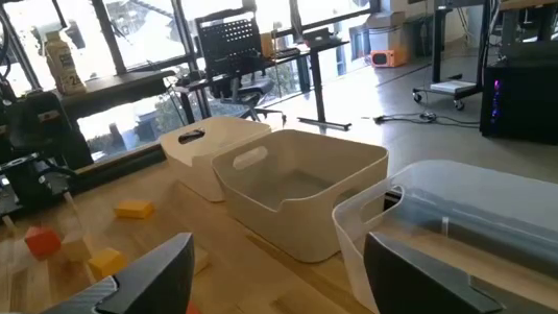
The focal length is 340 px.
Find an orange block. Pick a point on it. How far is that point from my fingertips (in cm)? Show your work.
Where the fingertips would meet: at (283, 246), depth ≈ 10.9 cm
Orange block: at (43, 241), depth ≈ 48.3 cm
Ahead = object depth − fingertip depth = 48.3 − 10.9 = 37.4 cm
Right of the fingertips ≈ -30.8 cm
Down from the fingertips ≈ 5.7 cm
Distance = √(ahead² + right² + down²) = √(37.4² + (-30.8)² + 5.7²) = 48.8 cm
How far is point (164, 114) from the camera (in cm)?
386.9
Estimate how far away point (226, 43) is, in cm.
259.4
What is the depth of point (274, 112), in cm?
403.3
